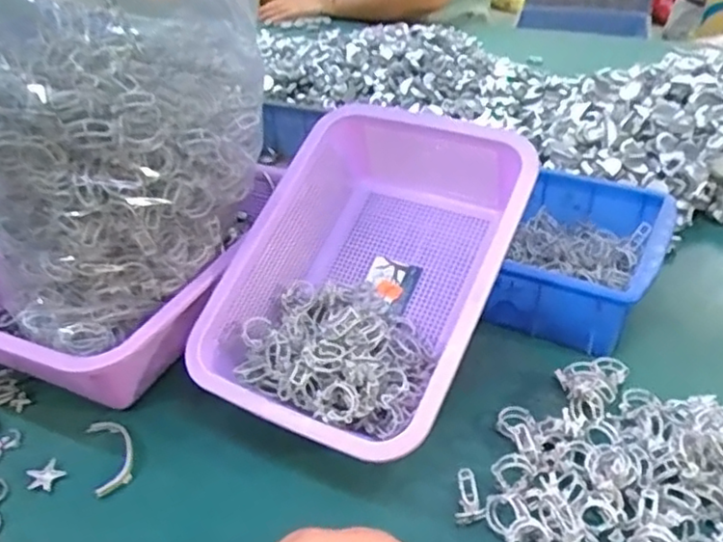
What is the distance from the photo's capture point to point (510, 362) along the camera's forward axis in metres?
0.520

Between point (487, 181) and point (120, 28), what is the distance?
0.303 m

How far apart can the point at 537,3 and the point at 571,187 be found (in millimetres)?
2293

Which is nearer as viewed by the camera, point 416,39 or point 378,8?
point 416,39

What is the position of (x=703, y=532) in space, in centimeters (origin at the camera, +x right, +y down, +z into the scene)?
(20.5, 15.7, 38.9)

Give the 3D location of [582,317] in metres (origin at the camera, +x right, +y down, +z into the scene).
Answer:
(0.174, 0.037, 0.511)

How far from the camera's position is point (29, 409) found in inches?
19.71

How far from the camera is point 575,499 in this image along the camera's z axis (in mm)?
410

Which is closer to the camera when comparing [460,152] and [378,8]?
[460,152]

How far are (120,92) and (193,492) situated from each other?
0.265 meters

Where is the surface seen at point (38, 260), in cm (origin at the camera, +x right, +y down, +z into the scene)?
(-22.5, -0.7, 45.1)

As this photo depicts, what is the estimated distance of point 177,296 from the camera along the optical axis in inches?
18.89

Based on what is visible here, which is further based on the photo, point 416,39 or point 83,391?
point 416,39

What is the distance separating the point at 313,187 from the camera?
543 mm

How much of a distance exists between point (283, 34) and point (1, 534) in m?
0.978

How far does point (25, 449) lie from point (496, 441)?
0.341m

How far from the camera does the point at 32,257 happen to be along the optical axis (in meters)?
0.456

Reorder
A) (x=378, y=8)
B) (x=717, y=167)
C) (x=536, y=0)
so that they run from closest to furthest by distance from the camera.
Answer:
(x=717, y=167) → (x=378, y=8) → (x=536, y=0)

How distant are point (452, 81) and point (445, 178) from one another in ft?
1.282

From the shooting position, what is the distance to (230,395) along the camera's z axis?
0.446 m

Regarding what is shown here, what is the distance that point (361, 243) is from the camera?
0.568m

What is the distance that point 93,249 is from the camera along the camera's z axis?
1.423ft

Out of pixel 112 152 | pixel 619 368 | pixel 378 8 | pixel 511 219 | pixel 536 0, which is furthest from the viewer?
pixel 536 0
